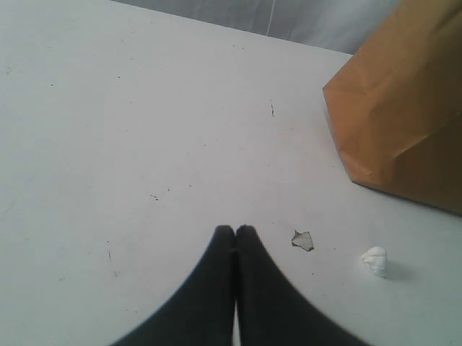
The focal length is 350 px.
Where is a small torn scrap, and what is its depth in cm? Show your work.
Position in the image: (303, 241)
Opposite edges: (292, 240), (312, 241)
Span in pixels = √((312 - 292)² + (241 - 240)²) = 20 px
Actual span ≈ 1.9 cm
Distance = focal length × actual span / span in pixels = 350 × 1.9 / 20 = 33.2 cm
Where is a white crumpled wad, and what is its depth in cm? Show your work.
Position in the image: (375, 262)
Opposite edges: (363, 262), (386, 262)
Span in pixels = 386 - 363 = 23 px
Actual span ≈ 1.9 cm
Distance = focal length × actual span / span in pixels = 350 × 1.9 / 23 = 28.9 cm
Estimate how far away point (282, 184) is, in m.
0.371
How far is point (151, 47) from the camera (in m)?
0.553
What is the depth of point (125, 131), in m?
0.381
